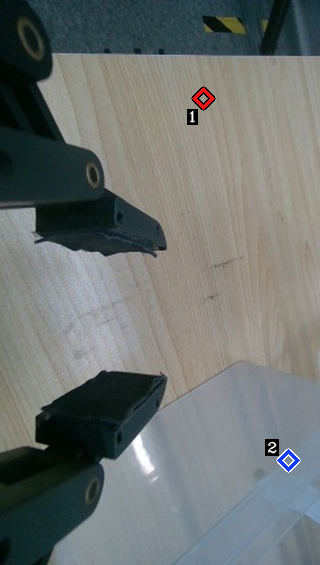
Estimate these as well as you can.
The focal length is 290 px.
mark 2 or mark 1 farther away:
mark 1
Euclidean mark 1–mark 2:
23.0 cm
